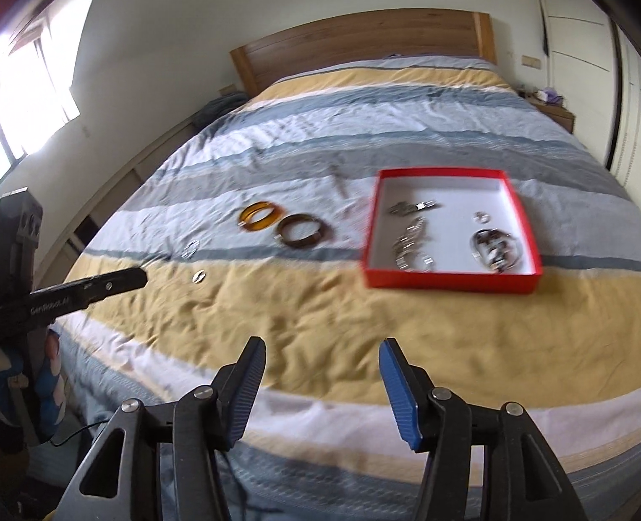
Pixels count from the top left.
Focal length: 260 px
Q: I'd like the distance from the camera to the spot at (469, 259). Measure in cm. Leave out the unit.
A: 28.0
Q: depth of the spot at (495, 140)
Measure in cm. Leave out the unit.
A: 47.2
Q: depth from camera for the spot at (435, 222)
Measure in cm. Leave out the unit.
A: 33.5
